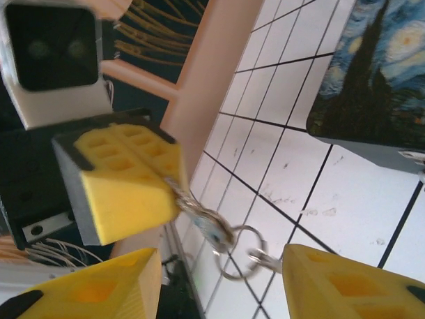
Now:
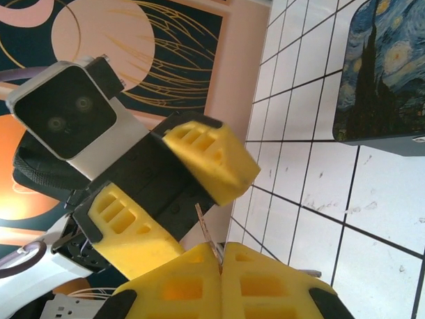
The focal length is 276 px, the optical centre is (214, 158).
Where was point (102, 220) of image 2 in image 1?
moved
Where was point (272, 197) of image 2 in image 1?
[231, 177]
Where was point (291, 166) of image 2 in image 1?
[258, 149]
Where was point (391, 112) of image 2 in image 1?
[382, 112]
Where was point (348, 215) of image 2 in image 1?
[303, 216]
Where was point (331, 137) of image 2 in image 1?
[305, 128]
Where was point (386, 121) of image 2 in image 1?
[372, 121]
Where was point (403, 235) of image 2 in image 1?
[354, 252]
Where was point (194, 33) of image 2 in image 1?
out of view
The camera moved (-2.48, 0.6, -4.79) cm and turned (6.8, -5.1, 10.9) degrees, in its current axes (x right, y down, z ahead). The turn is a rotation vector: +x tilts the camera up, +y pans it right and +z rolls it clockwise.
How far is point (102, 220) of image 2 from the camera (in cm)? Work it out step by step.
Match in image 1: it moved, so can't triangulate
Estimated depth ≈ 13.1 cm
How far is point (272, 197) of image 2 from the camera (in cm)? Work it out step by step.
Match in image 1: (231, 177)
Lens distortion: small
With the camera's turn undone = (231, 177) rotated by (-6.8, 5.1, -10.9) degrees = (263, 204)
Disparity in x = 263 - 272 = -9 px, too small to triangulate
Estimated depth ≈ 51.6 cm
